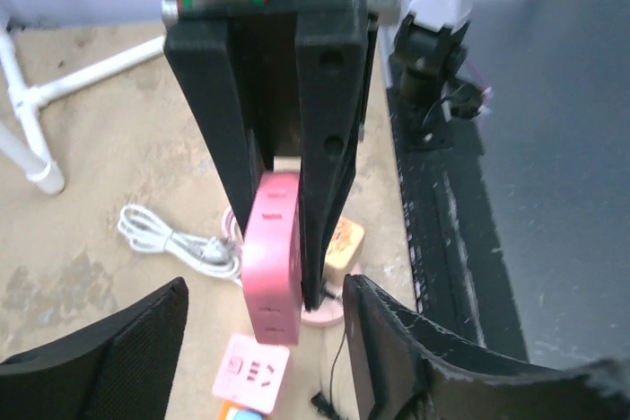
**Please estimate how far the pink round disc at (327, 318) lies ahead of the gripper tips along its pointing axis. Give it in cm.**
13 cm

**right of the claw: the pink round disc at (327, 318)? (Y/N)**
Y

